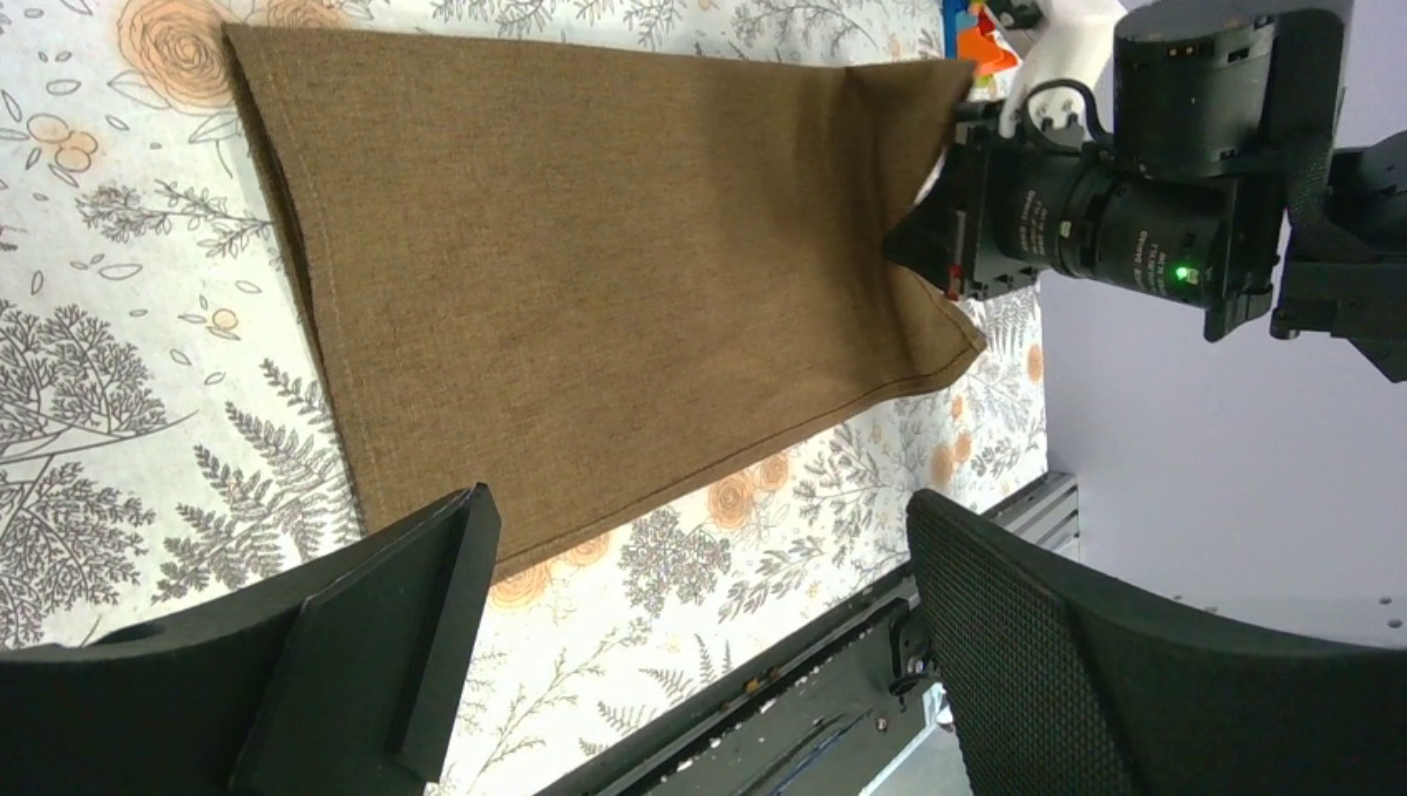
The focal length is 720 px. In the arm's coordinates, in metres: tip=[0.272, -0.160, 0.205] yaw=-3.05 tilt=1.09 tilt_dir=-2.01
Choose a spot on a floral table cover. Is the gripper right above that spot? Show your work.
Floral table cover: pixel (178, 493)
Spot straight below the gripper: (369, 450)
Gap right in the image ≈ -0.063 m
Gap up in the image ≈ -0.012 m
Image right, in the arm's axes = (cos(yaw), sin(yaw)) = (cos(-3.05), sin(-3.05)) = (-0.996, -0.091)
Image up, in the arm's axes = (-sin(yaw), cos(yaw)) = (0.091, -0.996)
Move = gap right * image right + gap up * image up = -0.063 * (-0.996, -0.091) + (-0.012) * (0.091, -0.996) = (0.062, 0.018) m
Target = tip + move = (0.272, -0.160) + (0.062, 0.018) = (0.334, -0.142) m
Distance to move = sqrt(0.062^2 + 0.018^2) = 0.065 m
Lined up (within 0.02 m)? 0.065 >= 0.02, so no
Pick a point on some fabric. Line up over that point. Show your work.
Fabric: pixel (628, 310)
Spot straight below the gripper: (369, 450)
Gap right in the image ≈ 0.130 m
Gap up in the image ≈ 0.068 m
Image right, in the arm's axes = (cos(yaw), sin(yaw)) = (cos(-3.05), sin(-3.05)) = (-0.996, -0.091)
Image up, in the arm's axes = (-sin(yaw), cos(yaw)) = (0.091, -0.996)
Move = gap right * image right + gap up * image up = 0.130 * (-0.996, -0.091) + 0.068 * (0.091, -0.996) = (-0.123, -0.080) m
Target = tip + move = (0.272, -0.160) + (-0.123, -0.080) = (0.149, -0.240) m
Distance to move = sqrt((-0.123)^2 + (-0.080)^2) = 0.147 m
Lined up before the move (within 0.02 m)? 0.147 >= 0.02, so no
